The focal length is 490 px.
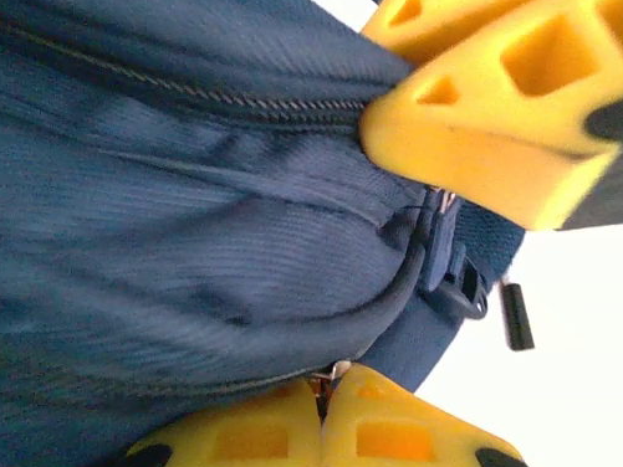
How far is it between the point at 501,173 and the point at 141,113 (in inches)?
2.10

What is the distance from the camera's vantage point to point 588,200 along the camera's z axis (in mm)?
76

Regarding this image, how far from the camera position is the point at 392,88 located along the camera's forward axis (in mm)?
78

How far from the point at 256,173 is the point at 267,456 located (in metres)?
0.042

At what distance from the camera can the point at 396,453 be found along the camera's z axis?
0.074 m

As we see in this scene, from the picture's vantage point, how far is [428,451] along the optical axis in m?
0.069

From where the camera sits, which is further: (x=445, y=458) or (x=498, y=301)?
(x=498, y=301)

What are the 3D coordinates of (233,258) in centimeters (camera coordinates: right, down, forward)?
(-1.1, 0.3, 6.7)

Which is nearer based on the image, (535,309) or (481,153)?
(481,153)

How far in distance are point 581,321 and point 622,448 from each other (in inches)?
3.24

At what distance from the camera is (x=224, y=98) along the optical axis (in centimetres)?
6.5

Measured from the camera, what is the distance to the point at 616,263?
0.399 meters

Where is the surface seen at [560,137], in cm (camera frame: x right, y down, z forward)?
(3.3, -1.3, 6.3)

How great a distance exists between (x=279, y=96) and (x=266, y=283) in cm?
2.7

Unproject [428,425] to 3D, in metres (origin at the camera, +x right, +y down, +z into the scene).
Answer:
(0.017, 0.028, 0.071)

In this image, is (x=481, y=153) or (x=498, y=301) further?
(x=498, y=301)

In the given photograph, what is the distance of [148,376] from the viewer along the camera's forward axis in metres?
0.063

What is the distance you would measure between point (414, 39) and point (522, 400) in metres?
0.261

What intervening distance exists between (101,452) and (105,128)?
44 millimetres

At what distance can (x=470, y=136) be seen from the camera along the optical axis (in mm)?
71

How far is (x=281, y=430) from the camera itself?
0.236ft
